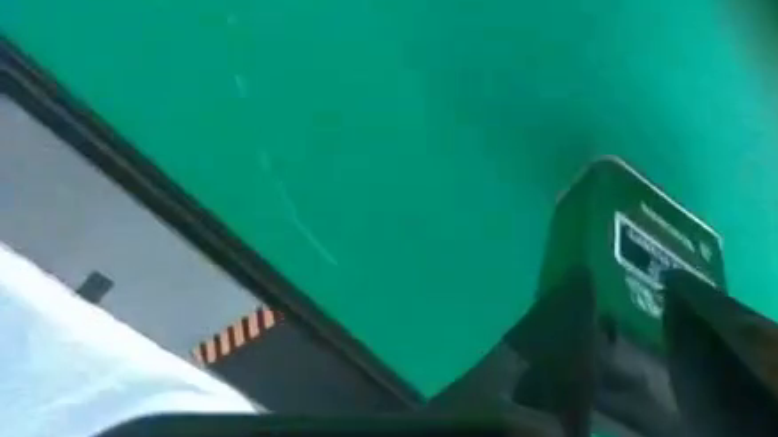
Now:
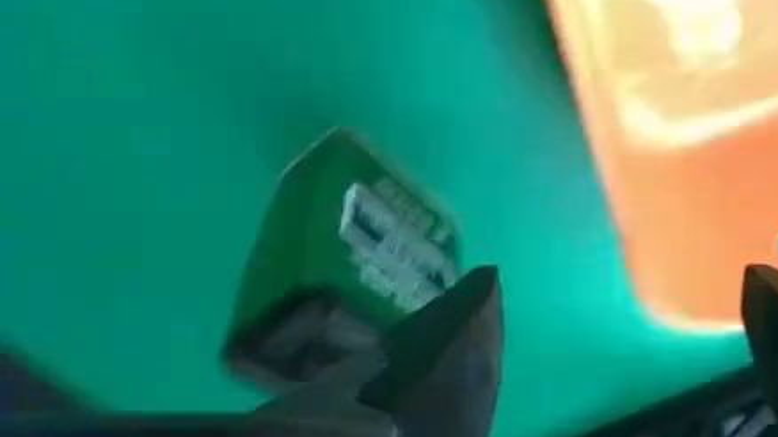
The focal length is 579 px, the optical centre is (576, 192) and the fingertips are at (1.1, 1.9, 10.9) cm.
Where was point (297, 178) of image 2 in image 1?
[570, 206]
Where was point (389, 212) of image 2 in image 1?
[656, 233]
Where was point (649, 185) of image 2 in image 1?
out of view
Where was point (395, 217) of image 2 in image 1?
[661, 238]
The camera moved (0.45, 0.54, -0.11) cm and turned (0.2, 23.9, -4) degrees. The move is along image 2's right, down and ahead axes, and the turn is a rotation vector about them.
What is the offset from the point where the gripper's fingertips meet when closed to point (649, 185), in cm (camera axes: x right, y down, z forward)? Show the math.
Same point in image 1: out of view, so can't triangulate
Estimated depth ≈ 20.3 cm
Right of the camera = (x - centre x) × depth / focal length = (649 - 576) × 20.3 / 579 = 2.6 cm
Down from the camera = (y - centre y) × depth / focal length = (185 - 192) × 20.3 / 579 = -0.2 cm
From the fingertips = (right, down, depth) - fingertips = (2.6, -0.2, 20.3) - (1.1, 1.9, 10.9) = (1.5, -2.1, 9.4) cm
Between the fingers? no
